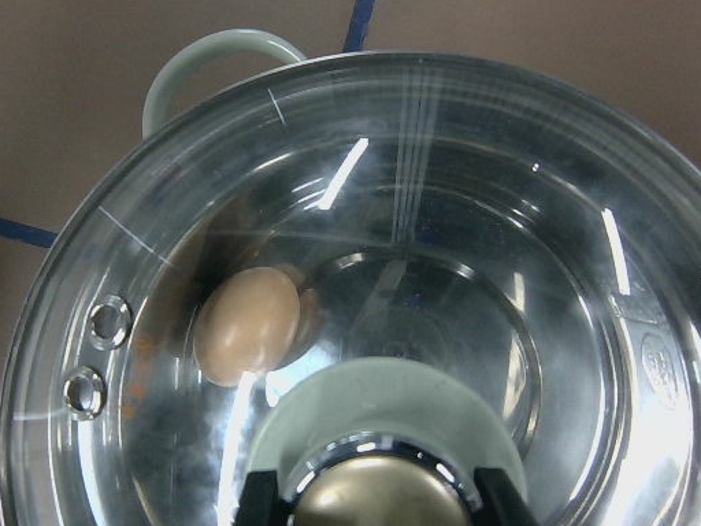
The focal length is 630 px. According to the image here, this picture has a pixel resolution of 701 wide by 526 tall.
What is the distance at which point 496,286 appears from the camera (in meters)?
0.288

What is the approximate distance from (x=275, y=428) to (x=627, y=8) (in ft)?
0.936

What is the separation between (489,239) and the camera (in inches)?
10.66

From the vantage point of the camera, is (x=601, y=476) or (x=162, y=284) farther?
(x=601, y=476)

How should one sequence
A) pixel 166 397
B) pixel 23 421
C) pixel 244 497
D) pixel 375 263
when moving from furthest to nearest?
pixel 375 263, pixel 166 397, pixel 23 421, pixel 244 497

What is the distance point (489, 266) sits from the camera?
284 millimetres

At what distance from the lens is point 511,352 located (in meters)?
0.292

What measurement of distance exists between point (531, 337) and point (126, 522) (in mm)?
184

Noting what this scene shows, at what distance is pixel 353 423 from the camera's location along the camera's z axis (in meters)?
0.158

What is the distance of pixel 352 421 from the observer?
159 mm

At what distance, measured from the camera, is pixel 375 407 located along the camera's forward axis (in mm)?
162

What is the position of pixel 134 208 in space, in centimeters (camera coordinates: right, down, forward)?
(-7.1, -1.8, 20.5)

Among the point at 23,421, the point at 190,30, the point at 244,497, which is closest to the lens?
the point at 244,497

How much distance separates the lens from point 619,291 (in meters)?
0.239

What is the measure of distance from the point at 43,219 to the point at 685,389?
32.9cm

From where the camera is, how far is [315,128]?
0.215 meters

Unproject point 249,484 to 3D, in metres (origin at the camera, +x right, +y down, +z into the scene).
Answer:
(-0.023, 0.051, 0.145)

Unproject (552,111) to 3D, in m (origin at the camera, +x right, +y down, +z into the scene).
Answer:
(0.062, -0.047, 0.197)

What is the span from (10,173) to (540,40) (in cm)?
30.2

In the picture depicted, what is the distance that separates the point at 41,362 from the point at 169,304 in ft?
0.177

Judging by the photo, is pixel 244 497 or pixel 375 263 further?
pixel 375 263

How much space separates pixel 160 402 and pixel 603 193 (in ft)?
0.583
